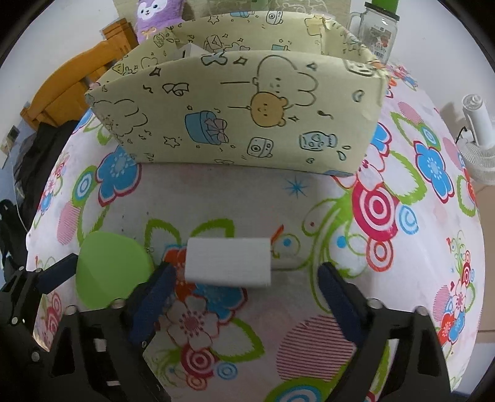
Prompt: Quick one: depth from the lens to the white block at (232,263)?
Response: 0.094 meters.

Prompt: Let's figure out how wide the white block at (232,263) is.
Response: 0.025 meters.

